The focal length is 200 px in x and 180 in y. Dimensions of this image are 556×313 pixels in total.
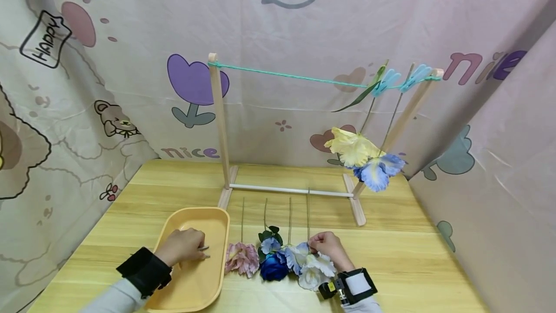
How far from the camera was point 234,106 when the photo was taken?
55.1 cm

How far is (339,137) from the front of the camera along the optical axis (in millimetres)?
467

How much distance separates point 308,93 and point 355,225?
17.48 inches

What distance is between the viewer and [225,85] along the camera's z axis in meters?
0.497

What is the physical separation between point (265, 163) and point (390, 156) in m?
0.430

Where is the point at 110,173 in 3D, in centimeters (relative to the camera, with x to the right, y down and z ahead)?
(-49.5, 5.6, 59.9)

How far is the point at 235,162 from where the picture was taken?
75.9cm

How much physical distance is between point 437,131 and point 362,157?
32.1 centimetres

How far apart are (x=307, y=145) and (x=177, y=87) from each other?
1.370 ft

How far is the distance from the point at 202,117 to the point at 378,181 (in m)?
0.504

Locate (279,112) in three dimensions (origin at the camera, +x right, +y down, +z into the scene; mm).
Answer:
(14, -138, 560)

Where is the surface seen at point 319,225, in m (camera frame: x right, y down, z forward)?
(0.130, 0.224, 0.586)

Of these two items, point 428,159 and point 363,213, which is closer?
point 363,213

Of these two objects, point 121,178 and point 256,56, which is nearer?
point 256,56

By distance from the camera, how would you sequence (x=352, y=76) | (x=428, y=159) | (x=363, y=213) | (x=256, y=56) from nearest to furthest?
(x=256, y=56) < (x=352, y=76) < (x=363, y=213) < (x=428, y=159)

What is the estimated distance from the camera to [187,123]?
0.591 m

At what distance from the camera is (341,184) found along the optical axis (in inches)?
27.94

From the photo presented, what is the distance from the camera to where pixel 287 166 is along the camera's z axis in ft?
2.552

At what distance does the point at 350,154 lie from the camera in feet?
1.606

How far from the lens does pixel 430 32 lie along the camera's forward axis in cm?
43.6

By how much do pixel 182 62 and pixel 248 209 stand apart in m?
0.471

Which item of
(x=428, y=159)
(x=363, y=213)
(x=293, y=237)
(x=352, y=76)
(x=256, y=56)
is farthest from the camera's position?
(x=428, y=159)

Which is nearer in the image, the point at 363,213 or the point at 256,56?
the point at 256,56
